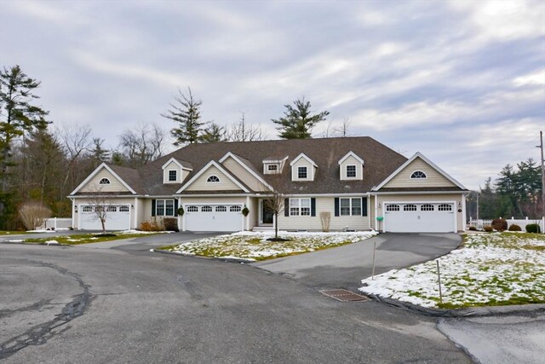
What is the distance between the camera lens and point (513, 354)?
5594mm

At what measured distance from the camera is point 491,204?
69.6 meters

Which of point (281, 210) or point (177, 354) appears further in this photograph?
point (281, 210)

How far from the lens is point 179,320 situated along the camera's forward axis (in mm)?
7090

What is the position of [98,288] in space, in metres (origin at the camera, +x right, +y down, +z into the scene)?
(-4.12, 2.52, 9.91)

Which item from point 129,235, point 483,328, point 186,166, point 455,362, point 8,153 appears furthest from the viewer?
point 8,153

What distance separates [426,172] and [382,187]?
280 centimetres

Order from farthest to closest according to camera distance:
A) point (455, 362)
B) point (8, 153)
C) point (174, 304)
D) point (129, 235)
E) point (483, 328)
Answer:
1. point (8, 153)
2. point (129, 235)
3. point (174, 304)
4. point (483, 328)
5. point (455, 362)

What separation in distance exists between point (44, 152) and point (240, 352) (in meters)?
42.4

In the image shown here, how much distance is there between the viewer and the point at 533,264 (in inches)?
508

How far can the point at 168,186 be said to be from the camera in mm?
31641

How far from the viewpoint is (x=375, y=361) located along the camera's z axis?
205 inches

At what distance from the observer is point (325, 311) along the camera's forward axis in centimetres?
801

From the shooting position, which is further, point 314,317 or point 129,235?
point 129,235

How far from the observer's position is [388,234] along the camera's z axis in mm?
24859

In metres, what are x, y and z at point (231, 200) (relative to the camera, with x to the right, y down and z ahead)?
(-2.80, 1.27, 28.45)

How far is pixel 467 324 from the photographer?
7191 mm

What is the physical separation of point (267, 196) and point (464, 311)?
19936 mm

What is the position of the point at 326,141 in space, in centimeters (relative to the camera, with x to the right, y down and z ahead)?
(442, -327, 3428)

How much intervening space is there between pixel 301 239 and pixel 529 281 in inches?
548

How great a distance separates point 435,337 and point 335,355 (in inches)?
78.6

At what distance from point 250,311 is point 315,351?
2494 mm

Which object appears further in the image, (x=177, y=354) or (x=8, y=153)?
(x=8, y=153)
